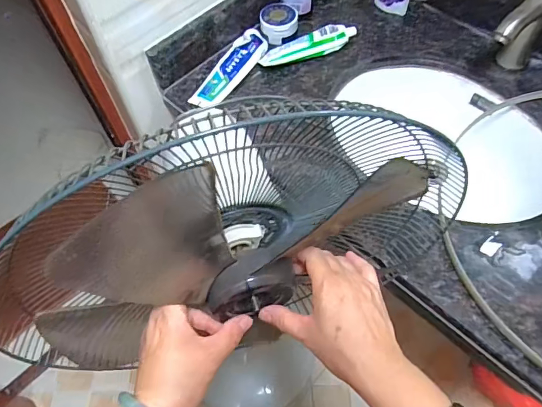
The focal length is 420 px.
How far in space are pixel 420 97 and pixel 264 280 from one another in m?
0.618

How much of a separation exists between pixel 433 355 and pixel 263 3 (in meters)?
1.116

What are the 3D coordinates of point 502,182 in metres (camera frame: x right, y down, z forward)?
(0.399, -0.035, 0.726)

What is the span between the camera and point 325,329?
346mm

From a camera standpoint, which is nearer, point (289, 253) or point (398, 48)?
point (289, 253)

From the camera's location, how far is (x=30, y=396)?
1226 mm

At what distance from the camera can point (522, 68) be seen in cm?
73.2

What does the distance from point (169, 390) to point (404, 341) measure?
1.137m

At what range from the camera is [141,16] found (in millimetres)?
651

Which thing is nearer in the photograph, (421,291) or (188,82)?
(421,291)

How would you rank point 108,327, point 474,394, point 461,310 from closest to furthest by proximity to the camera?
1. point 108,327
2. point 461,310
3. point 474,394

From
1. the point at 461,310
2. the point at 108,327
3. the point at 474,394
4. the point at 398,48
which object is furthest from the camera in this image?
the point at 474,394

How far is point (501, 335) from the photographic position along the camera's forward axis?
1.648ft

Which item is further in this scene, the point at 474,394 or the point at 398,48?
the point at 474,394

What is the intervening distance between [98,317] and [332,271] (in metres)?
0.213

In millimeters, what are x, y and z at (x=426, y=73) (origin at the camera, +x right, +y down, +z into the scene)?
(302, -252, 822)

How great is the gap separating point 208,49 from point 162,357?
1.920 ft

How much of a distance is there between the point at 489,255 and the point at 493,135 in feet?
0.933

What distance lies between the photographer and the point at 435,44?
77.3 cm

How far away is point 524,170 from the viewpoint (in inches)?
27.47

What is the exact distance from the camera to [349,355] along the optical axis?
0.334m

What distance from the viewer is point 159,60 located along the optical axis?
70.1 cm

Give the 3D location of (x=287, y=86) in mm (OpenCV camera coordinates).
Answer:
(29, -204, 737)
